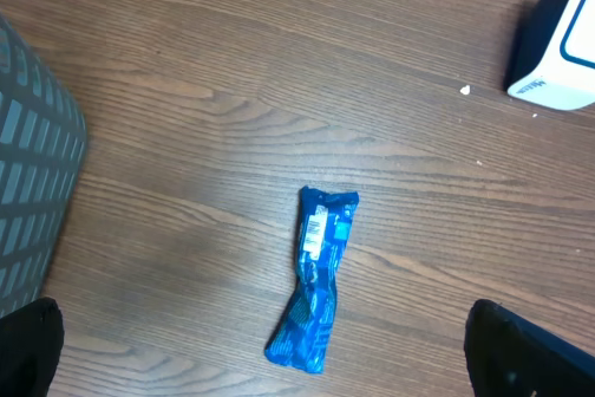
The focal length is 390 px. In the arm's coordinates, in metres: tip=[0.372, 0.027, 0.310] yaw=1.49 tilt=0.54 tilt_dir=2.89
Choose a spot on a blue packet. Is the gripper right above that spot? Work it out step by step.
Blue packet: pixel (316, 278)
Going straight down, the gripper lands at: (227, 238)
Offset right in the image ≈ 0.088 m
Offset up in the image ≈ -0.037 m
Image right, in the arm's axes = (cos(yaw), sin(yaw)) = (cos(1.49), sin(1.49)) = (0.081, 0.997)
Image up, in the arm's axes = (-sin(yaw), cos(yaw)) = (-0.997, 0.081)
Move = offset right × image right + offset up × image up = 0.088 × (0.081, 0.997) + (-0.037) × (-0.997, 0.081) = (0.044, 0.085) m
New position = tip + move = (0.372, 0.027) + (0.044, 0.085) = (0.416, 0.112) m
Distance to move = √(0.044² + 0.085²) = 0.096 m
Lined up (within 0.02 m)? 0.096 ≥ 0.02, so no
